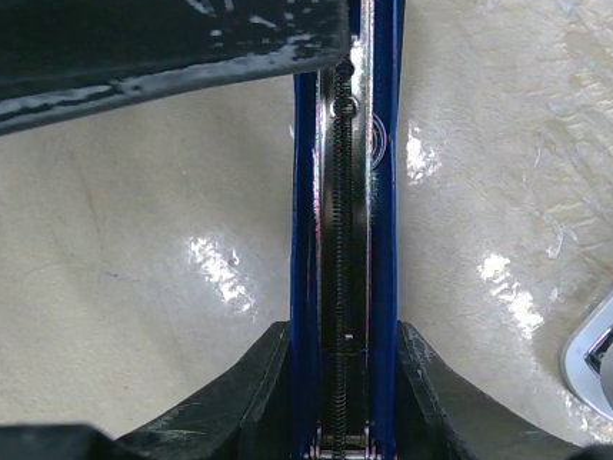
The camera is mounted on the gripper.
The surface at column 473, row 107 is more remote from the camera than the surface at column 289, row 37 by 0.069 meters.
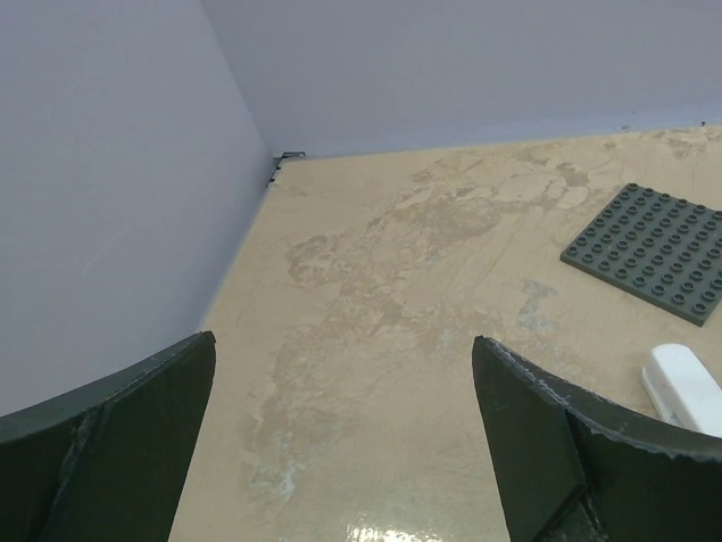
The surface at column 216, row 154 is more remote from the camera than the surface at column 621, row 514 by 0.531 meters.
